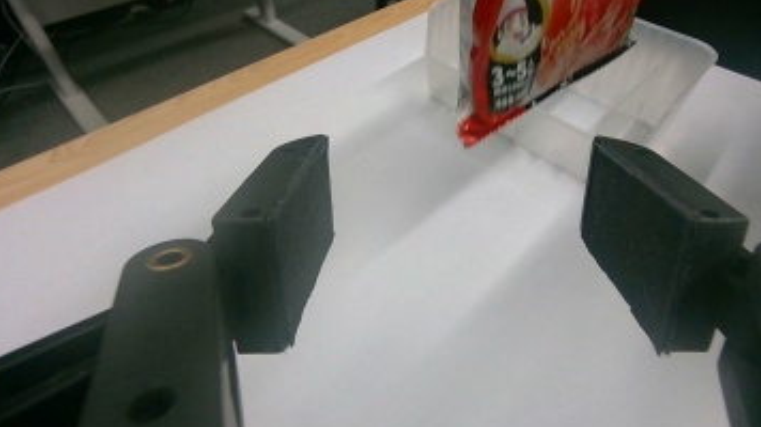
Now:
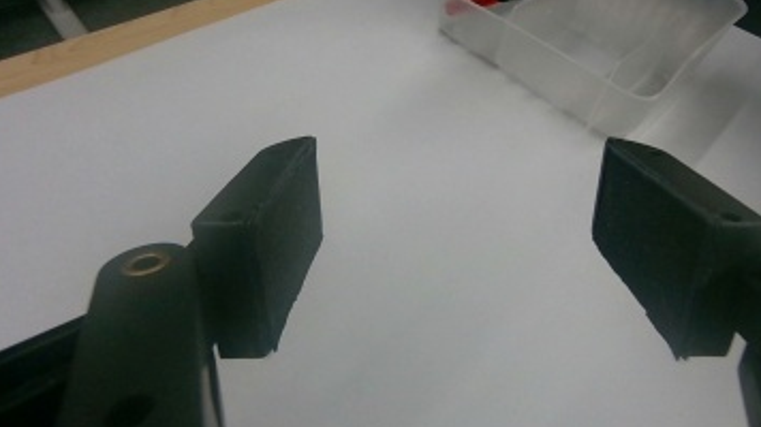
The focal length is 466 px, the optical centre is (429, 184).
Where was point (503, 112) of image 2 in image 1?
[496, 171]
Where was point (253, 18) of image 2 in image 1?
[253, 100]
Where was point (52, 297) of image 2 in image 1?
hidden
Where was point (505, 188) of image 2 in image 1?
[504, 248]
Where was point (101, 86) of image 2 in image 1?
[114, 179]
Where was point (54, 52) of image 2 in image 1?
[70, 148]
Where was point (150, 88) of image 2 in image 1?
[160, 177]
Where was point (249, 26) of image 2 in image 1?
[250, 108]
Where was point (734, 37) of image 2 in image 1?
[714, 75]
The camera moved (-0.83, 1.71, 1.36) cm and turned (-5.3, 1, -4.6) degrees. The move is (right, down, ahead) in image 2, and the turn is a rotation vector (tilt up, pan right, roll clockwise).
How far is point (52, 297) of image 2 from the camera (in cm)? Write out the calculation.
In image 1: hidden, so can't triangulate
Depth ≈ 25.1 cm
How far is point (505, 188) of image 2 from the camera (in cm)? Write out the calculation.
In image 1: (504, 248)
Lens distortion: small
With the camera's turn undone = (504, 248) rotated by (5.3, -1, 4.6) degrees = (491, 210)
Parallax in y = 210 - 188 = 22 px
Pixels from centre = 210 - 184 = 26 px
Depth = (focal length * move down - pixels from centre * move ahead) / parallax = (466 * 1.71 - 26 * 1.36) / 22 = (796.86 - 35.36) / 22 = 761.5 / 22 = 34.6 cm
